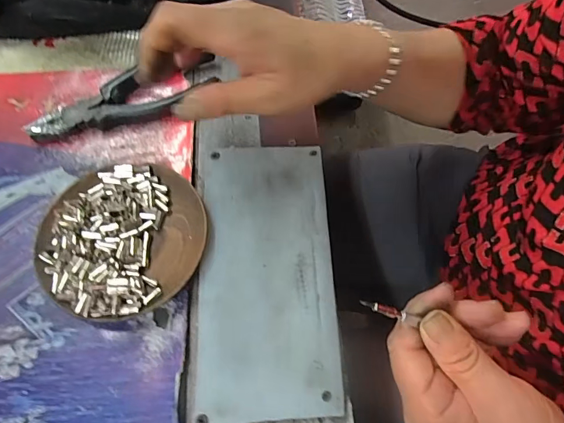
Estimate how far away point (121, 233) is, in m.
0.271
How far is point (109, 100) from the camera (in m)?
0.324
